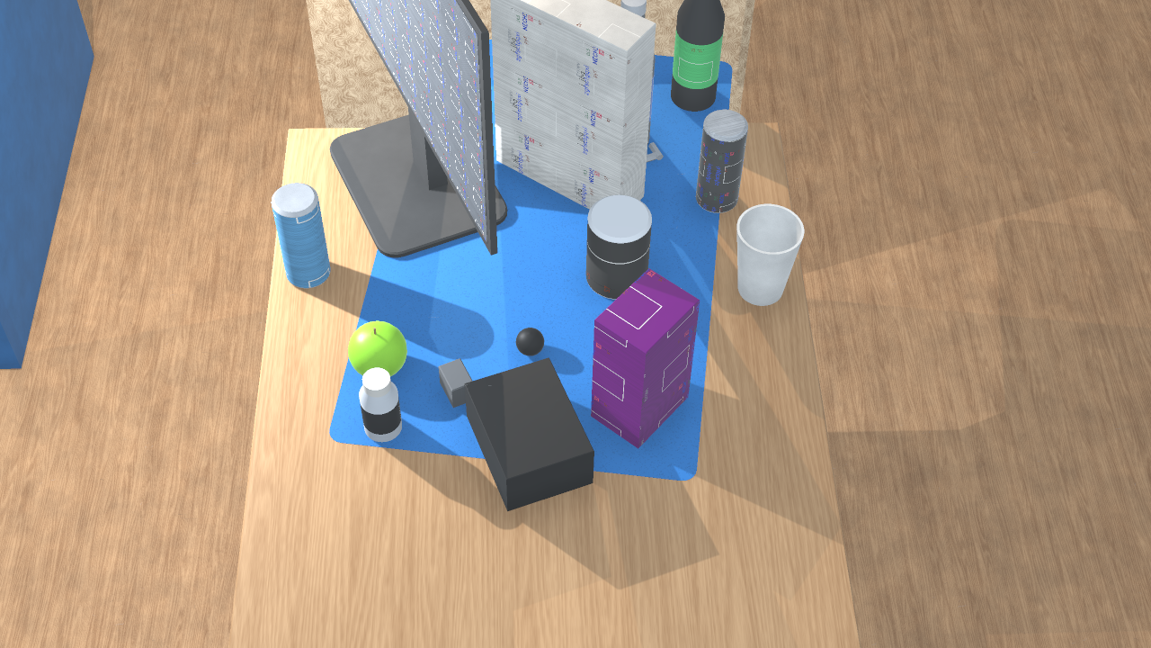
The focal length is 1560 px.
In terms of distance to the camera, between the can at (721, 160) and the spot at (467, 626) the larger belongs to the can at (721, 160).
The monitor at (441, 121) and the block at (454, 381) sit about 0.29 m from each other.
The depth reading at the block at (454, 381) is 1.73 m.
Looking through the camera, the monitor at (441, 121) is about 1.72 m away.
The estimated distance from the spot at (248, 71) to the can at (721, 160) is 1.63 m.
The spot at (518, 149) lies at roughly 1.94 m from the camera.
